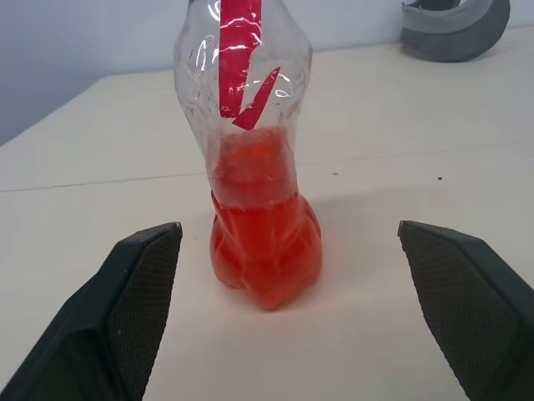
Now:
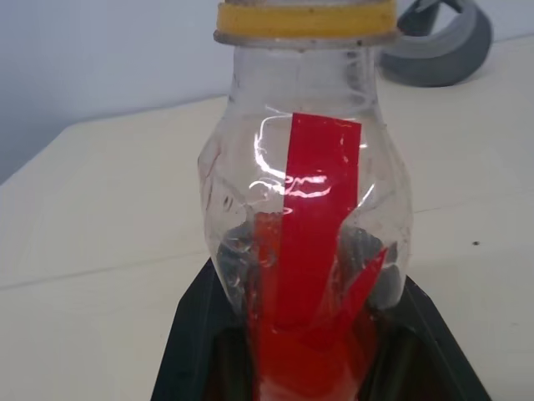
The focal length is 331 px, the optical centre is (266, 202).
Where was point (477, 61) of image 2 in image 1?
[491, 39]
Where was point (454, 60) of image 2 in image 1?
[469, 36]
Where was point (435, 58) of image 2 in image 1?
[451, 34]
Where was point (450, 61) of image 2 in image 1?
[465, 37]
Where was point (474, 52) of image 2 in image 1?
[489, 29]
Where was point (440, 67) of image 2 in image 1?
[455, 42]
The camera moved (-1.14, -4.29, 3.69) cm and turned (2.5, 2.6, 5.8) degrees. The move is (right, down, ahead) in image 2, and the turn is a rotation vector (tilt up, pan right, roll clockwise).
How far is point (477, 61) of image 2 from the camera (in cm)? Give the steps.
In image 1: (491, 39)
Lens distortion: small
With the camera's turn undone = (491, 39) rotated by (-2.5, -2.6, -5.8) degrees = (449, 41)
Parallax in x = 449 - 477 = -28 px
Pixels from centre = 449 - 266 = 183 px
Depth = (focal length * move right - pixels from centre * move ahead) / parallax = (331 * (-1.14) - 183 * 3.69) / (-28) = (-377.34 - 675.27) / (-28) = -1052.61 / (-28) = 37.6 cm
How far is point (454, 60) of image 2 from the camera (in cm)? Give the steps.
In image 1: (469, 36)
Lens distortion: small
With the camera's turn undone = (469, 36) rotated by (-2.5, -2.6, -5.8) degrees = (429, 40)
Parallax in x = 429 - 454 = -25 px
Pixels from centre = 429 - 266 = 163 px
Depth = (focal length * move right - pixels from centre * move ahead) / parallax = (331 * (-1.14) - 163 * 3.69) / (-25) = (-377.34 - 601.47) / (-25) = -978.81 / (-25) = 39.2 cm
